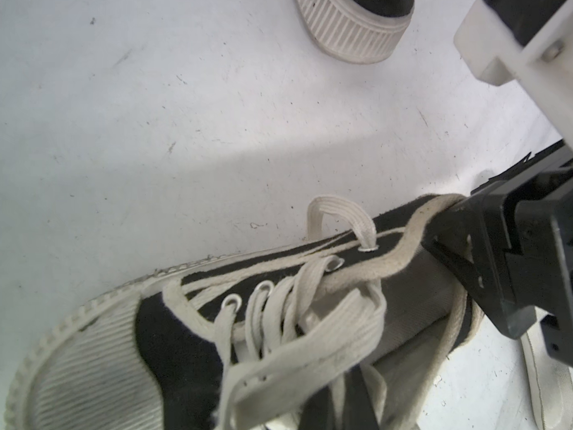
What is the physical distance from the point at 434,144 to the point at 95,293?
0.244 metres

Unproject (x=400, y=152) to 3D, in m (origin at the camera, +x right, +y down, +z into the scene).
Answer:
(0.092, -0.046, 0.208)

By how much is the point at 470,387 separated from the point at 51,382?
0.260 m

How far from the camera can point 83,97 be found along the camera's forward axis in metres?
0.156

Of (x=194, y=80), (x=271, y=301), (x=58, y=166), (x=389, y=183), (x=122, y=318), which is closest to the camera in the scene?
(x=271, y=301)

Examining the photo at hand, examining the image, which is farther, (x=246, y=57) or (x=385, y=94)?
(x=385, y=94)

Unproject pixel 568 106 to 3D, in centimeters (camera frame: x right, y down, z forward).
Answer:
(10.1, -3.7, 8.5)

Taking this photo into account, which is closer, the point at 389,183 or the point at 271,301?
the point at 271,301

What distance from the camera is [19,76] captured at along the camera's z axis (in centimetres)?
15.1

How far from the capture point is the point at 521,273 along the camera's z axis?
97mm

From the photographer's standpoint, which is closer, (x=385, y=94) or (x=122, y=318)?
(x=122, y=318)

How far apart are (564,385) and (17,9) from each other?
0.454 m

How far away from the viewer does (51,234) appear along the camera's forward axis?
148mm

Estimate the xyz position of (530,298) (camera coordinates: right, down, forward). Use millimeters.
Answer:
(96, 31, 96)

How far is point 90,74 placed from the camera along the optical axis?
158mm

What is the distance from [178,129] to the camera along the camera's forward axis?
16.7cm

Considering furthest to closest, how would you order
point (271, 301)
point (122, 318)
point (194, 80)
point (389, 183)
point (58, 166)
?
point (389, 183), point (194, 80), point (58, 166), point (122, 318), point (271, 301)

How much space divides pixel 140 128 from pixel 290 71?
9.7 cm

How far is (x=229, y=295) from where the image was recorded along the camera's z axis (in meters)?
0.107

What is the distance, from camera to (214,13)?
178mm

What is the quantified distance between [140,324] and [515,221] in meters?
0.149

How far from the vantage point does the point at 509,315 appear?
4.38 inches

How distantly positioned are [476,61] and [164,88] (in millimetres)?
160
